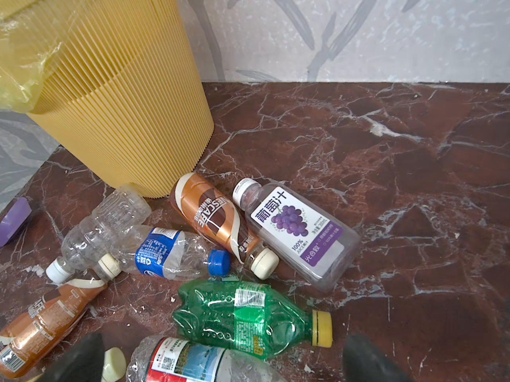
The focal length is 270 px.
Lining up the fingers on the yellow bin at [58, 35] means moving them 144 mm left and 97 mm up.
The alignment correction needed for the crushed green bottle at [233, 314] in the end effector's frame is 17 mm right and 144 mm down.
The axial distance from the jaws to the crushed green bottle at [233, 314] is 132 mm.
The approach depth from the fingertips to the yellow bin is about 220 mm.
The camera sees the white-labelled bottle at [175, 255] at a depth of 343 mm.
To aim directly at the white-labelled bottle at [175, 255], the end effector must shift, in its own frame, down.
